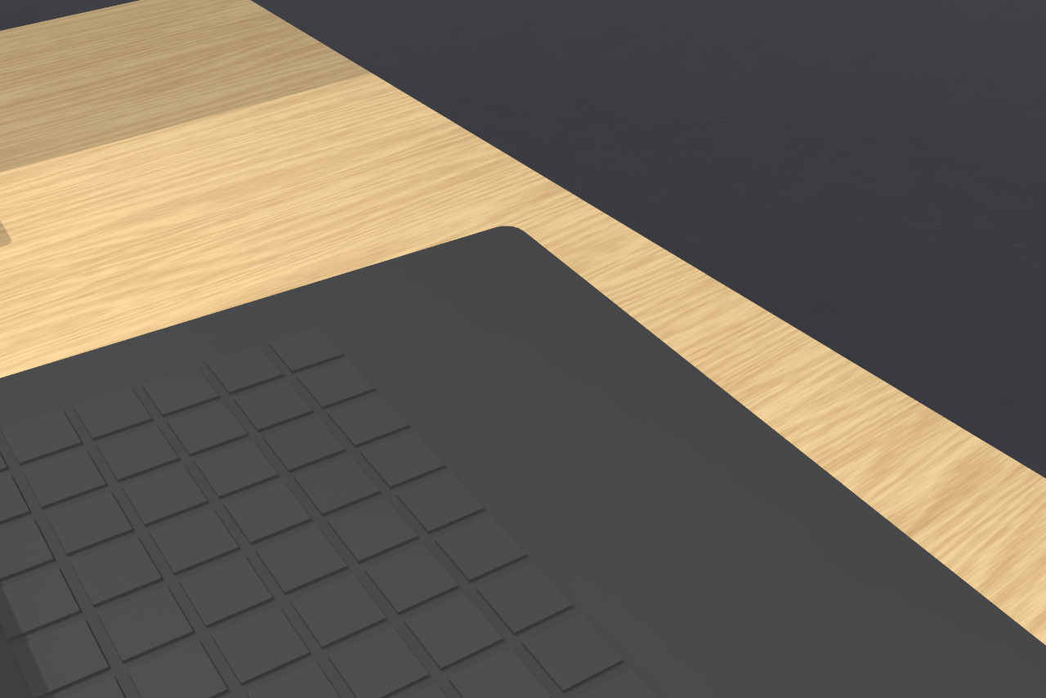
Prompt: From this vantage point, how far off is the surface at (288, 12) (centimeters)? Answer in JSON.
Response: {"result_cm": 226}

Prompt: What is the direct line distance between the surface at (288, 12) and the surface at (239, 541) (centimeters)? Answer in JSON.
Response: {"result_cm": 208}

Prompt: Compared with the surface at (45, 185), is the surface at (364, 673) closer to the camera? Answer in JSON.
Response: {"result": true}

